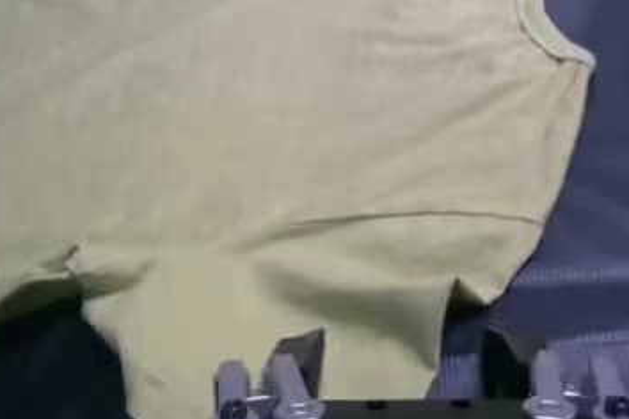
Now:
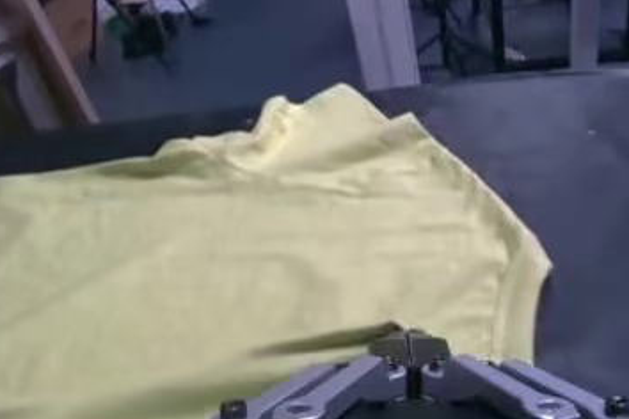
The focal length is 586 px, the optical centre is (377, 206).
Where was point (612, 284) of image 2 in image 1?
out of view
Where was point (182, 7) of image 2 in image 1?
out of view
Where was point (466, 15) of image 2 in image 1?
out of view
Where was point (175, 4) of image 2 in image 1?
out of view
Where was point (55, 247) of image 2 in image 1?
out of view
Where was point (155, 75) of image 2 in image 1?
out of view
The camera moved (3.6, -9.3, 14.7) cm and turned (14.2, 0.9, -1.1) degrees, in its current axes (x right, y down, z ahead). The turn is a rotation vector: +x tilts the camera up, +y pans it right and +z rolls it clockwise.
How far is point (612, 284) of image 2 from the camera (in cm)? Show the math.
Same point in image 1: out of view, so can't triangulate
Depth ≈ 29.3 cm
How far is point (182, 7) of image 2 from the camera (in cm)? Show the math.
Same point in image 1: out of view, so can't triangulate
Depth ≈ 412.2 cm
